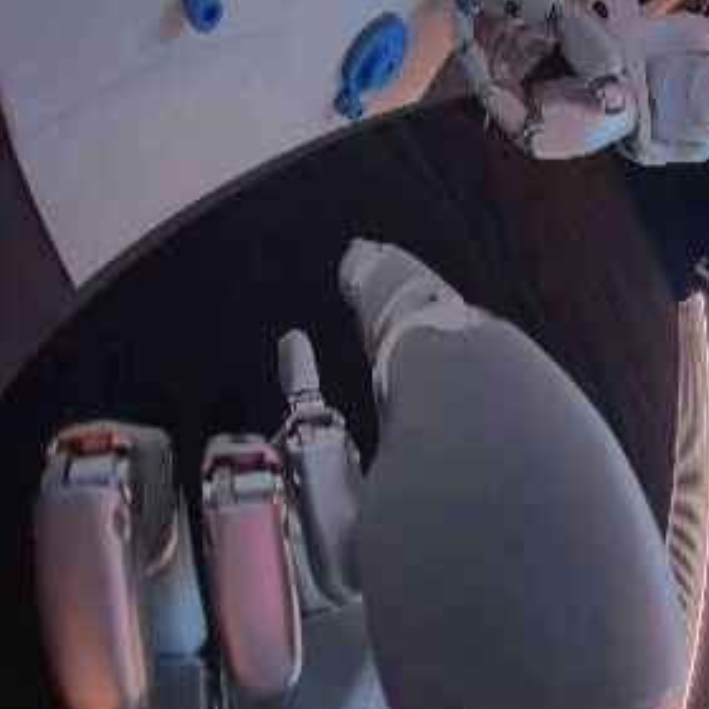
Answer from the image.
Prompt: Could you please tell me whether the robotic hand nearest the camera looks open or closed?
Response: Partly open, fingers curled

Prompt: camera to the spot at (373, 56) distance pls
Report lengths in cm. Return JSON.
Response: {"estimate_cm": 23.0}

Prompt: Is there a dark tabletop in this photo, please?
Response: Yes, there is a dark tabletop in the photo.

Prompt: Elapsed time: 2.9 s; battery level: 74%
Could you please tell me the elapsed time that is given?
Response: The elapsed time given is 2.9 s.

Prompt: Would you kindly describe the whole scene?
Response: A grey robotic hand with jointed fingers reaches over a dark surface with a curved edge. Another robotic hand is visible at the top right, and two blue objects rest on a pale surface near the top.

